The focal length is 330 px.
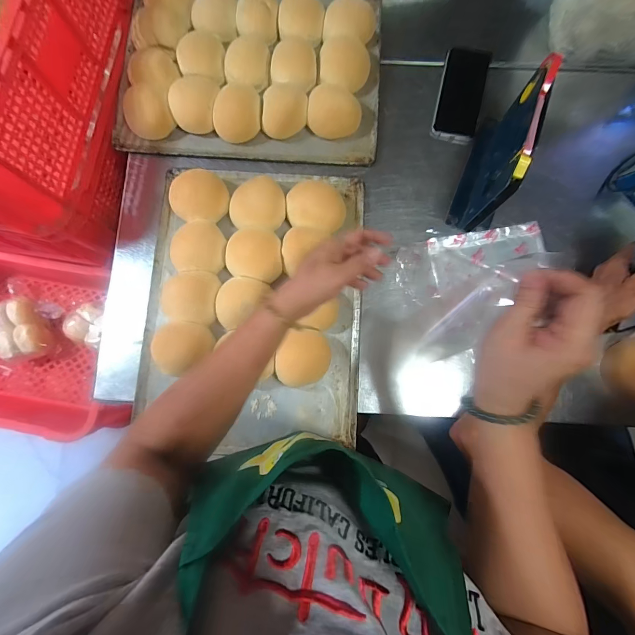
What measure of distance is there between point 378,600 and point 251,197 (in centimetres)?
48.5

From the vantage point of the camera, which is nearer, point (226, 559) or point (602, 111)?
point (226, 559)

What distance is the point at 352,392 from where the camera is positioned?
1.617ft

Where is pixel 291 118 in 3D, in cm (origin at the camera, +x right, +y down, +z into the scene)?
(-4.3, -32.9, 53.8)

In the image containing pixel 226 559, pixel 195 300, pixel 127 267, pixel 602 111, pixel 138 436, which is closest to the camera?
pixel 226 559

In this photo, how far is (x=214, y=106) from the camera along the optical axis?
0.53m

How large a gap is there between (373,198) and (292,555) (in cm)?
50.5

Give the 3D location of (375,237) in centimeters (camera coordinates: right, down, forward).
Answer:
(6.8, -9.4, 38.2)

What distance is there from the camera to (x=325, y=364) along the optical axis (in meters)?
0.47

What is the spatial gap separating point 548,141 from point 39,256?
118.9 centimetres

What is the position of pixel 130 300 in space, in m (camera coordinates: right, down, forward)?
(-0.309, -0.028, 0.539)

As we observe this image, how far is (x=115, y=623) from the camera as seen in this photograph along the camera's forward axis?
0.14 meters

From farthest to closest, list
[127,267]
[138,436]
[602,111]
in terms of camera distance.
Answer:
[602,111], [127,267], [138,436]

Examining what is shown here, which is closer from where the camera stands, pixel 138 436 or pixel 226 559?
pixel 226 559

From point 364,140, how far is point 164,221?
1.187ft

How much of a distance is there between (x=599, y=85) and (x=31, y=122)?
102.9 cm

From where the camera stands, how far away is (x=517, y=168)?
1.346ft

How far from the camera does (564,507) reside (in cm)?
38.7

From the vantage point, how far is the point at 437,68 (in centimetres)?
59.0

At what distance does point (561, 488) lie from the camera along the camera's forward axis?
393 millimetres

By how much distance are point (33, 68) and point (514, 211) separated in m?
0.78

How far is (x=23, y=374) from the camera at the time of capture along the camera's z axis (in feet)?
2.84
